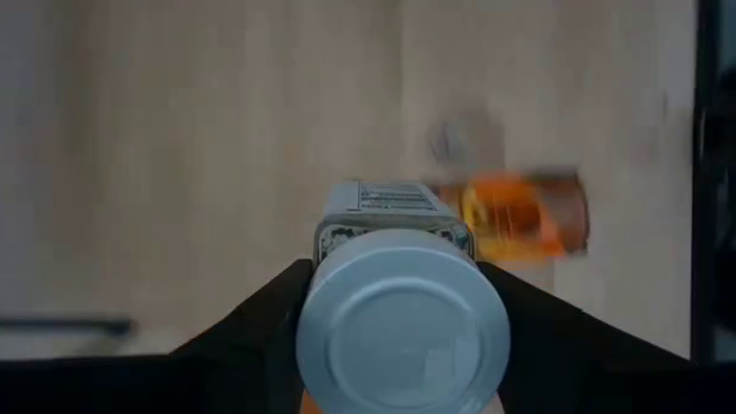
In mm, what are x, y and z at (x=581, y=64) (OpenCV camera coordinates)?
(178, -119, 327)

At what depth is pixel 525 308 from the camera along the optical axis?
0.248ft

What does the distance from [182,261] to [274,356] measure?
29.5 cm

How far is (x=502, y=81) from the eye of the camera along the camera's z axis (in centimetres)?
32.6

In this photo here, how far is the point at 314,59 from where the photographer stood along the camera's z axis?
32.3cm

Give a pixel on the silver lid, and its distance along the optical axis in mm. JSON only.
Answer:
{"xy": [405, 335], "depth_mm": 76}

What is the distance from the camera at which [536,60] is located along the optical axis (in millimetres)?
326

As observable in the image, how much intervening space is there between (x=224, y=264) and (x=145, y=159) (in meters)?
0.109

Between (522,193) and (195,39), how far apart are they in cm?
29.6

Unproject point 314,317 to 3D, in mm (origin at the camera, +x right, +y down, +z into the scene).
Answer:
(-10, 21, 75)

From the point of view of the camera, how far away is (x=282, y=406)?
67 mm

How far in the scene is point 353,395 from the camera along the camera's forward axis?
77 millimetres

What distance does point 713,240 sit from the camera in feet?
1.082

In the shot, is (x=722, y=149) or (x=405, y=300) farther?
(x=722, y=149)

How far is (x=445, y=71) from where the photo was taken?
0.325 meters

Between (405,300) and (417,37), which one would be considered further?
(417,37)

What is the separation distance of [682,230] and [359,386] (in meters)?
0.369
